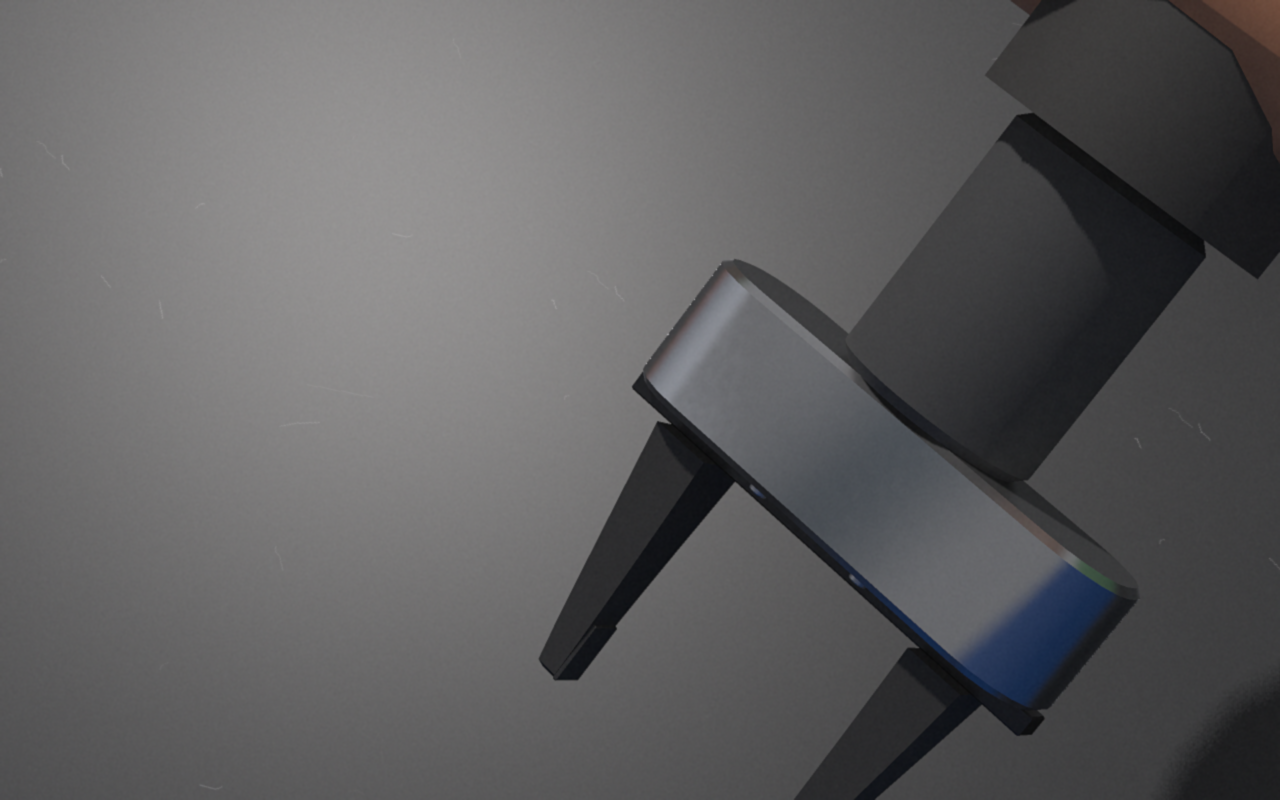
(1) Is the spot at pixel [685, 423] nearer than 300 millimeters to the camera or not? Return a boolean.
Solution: false
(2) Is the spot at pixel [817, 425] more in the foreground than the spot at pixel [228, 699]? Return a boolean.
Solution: true
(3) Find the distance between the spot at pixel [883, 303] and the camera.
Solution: 559 millimeters
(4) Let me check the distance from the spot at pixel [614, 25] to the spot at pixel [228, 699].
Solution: 287 millimeters
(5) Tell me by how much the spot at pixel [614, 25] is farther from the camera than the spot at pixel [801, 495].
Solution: 308 millimeters
